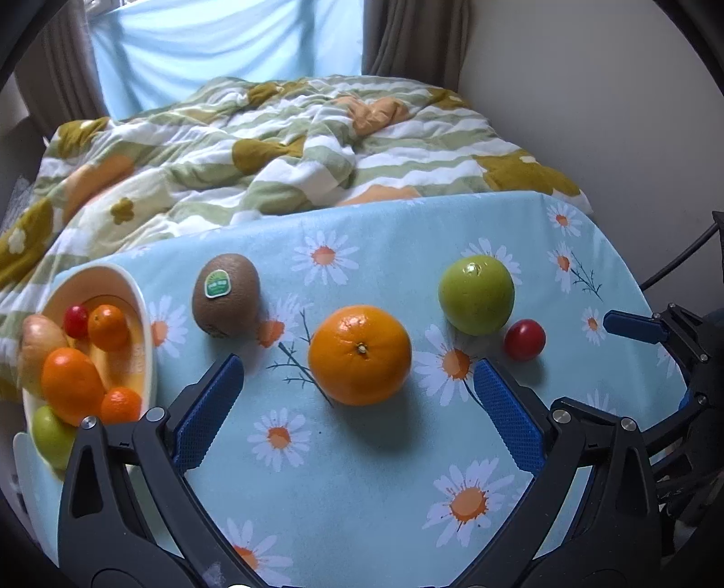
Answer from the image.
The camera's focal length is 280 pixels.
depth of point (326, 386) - 14.2 cm.
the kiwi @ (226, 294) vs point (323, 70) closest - The kiwi @ (226, 294).
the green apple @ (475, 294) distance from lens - 16.3 cm.
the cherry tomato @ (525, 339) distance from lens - 16.9 cm.
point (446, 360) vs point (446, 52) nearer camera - Point (446, 360).
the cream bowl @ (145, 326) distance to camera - 14.3 cm.
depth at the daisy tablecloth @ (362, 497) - 13.1 cm.
